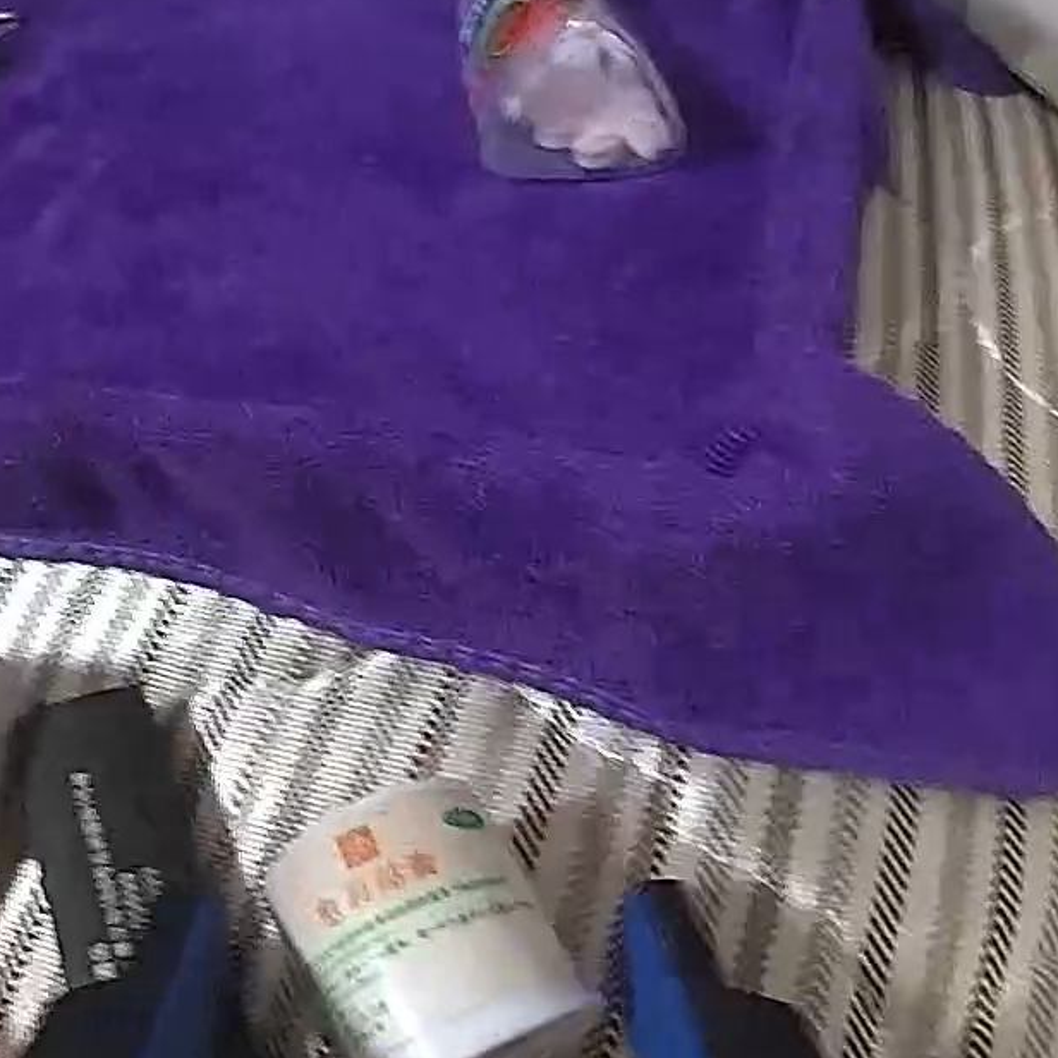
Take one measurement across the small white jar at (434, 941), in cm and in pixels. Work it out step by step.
Actual size ≈ 2.6 cm
Endpoints: (318, 998), (537, 891)
Size in the image = √((537 - 318)² + (998 - 891)²) = 244 px
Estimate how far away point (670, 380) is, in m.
0.17
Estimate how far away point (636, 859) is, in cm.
13.2
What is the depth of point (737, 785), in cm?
13.5
